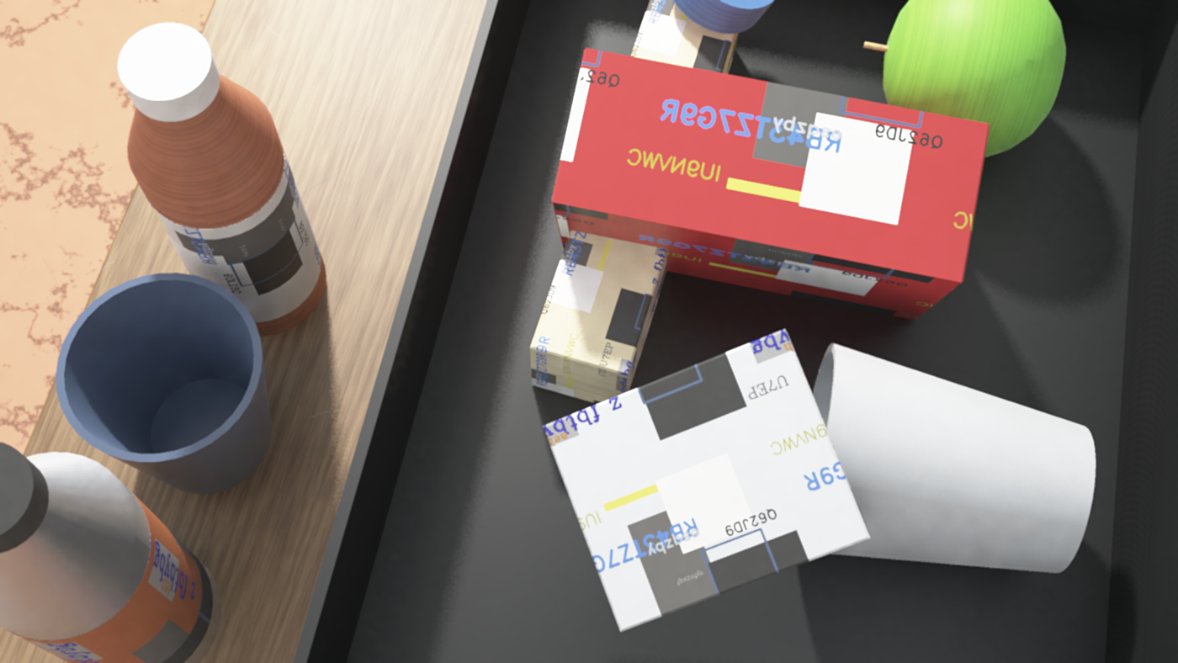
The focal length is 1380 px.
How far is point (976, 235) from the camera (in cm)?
61.7
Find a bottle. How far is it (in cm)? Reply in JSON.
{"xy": [220, 177], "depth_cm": 48.1}
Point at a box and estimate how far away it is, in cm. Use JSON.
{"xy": [772, 183], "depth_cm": 52.2}
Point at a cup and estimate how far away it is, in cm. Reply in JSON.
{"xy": [954, 468], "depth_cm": 49.6}
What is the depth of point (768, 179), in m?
0.523
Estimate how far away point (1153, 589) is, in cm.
50.9
